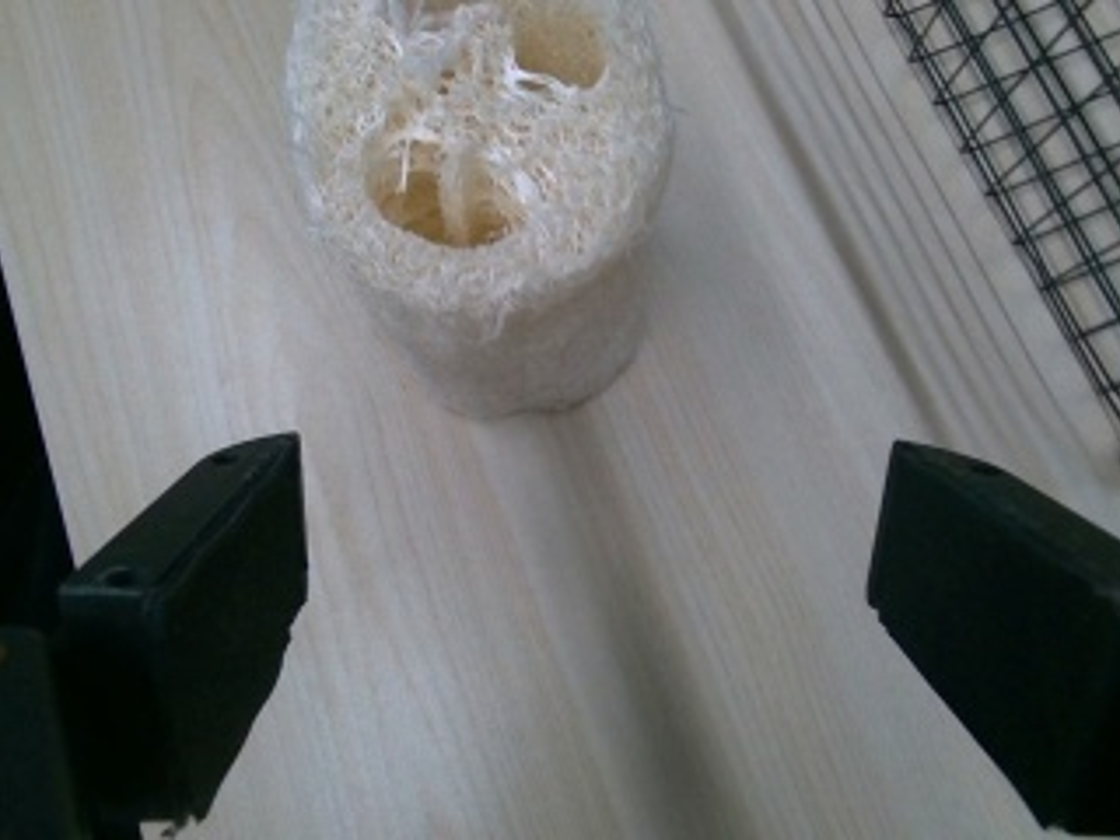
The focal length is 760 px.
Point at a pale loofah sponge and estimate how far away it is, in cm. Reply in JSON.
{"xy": [481, 113], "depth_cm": 11.6}
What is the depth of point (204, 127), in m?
0.21
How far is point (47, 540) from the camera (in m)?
0.30
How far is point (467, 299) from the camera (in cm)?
11.4
